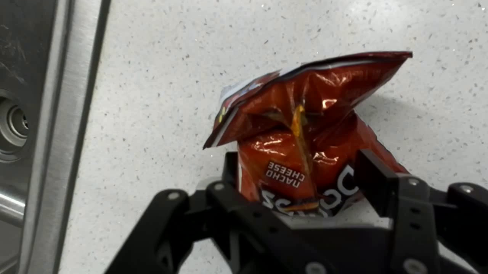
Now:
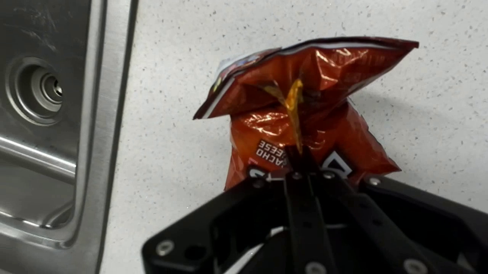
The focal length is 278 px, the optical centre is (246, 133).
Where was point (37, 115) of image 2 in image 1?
[1, 151]
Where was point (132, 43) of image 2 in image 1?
[94, 85]
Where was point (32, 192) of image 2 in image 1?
out of view
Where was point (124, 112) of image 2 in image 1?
[81, 161]
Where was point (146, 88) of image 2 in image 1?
[108, 136]
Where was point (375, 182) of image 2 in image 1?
on the gripper
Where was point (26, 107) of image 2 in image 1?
out of view
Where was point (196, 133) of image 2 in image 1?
[163, 188]
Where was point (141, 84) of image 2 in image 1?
[102, 130]
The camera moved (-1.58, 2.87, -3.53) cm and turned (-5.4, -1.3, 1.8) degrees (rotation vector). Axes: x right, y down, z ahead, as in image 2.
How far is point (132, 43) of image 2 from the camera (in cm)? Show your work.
In image 1: (94, 85)
Lens distortion: small
With the camera's turn undone = (94, 85) rotated by (5.4, 1.3, -1.8) degrees = (97, 63)
Disparity in x = 97 - 132 = -35 px
Pixels from centre = 97 - 246 = -149 px
Depth = (focal length * move right - pixels from centre * move ahead) / disparity = (278 * (-1.58) - (-149) * (-3.53)) / (-35) = (-439.24 - 525.97) / (-35) = -965.21 / (-35) = 27.6 cm
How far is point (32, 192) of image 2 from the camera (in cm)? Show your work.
In image 1: out of view, so can't triangulate
Estimated depth: about 43.9 cm
